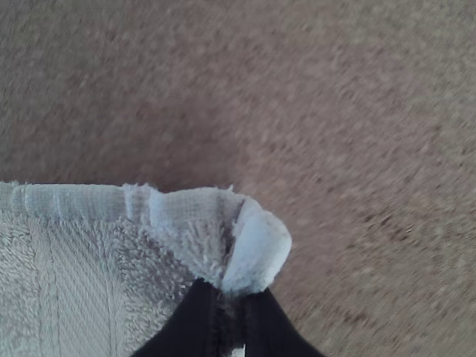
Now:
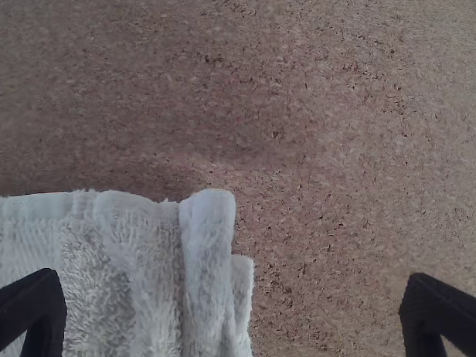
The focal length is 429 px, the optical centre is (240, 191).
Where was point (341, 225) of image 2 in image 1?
out of view
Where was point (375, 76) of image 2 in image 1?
out of view
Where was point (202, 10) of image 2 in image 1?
[351, 238]
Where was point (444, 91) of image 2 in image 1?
out of view
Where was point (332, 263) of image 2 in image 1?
out of view
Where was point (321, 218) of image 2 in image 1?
out of view
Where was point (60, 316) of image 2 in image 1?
on the gripper
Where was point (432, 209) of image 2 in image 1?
out of view
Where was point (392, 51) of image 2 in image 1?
out of view
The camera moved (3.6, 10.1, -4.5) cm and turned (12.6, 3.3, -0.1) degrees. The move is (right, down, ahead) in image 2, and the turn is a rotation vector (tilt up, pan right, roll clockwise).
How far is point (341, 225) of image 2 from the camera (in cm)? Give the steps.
In image 1: out of view, so can't triangulate
Estimated depth ≈ 14.0 cm
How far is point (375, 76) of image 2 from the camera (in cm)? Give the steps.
In image 1: out of view, so can't triangulate
Estimated depth ≈ 14.3 cm
